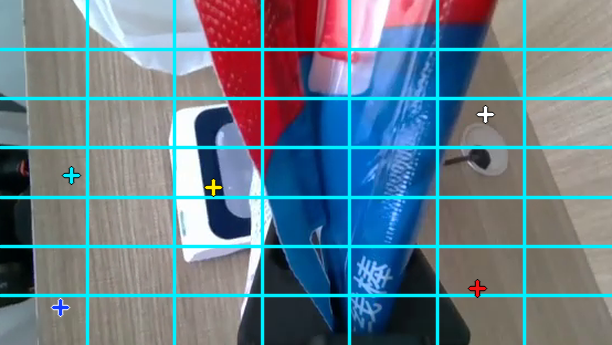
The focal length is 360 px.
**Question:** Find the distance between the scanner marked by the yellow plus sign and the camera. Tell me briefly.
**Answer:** Its depth is about 21.6 centimetres.

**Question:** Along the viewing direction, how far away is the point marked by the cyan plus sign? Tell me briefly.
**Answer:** Roughly 24.2 centimetres.

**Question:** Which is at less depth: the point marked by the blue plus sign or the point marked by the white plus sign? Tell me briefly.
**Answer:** Closer: the point marked by the blue plus sign

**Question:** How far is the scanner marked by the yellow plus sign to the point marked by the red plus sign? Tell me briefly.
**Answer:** Straight line: 25.5 centimetres.

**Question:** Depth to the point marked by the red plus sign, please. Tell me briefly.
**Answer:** It's about 32.7 centimetres away.

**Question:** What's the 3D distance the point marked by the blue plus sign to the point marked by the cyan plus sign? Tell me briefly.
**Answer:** It's about 8.7 centimetres.

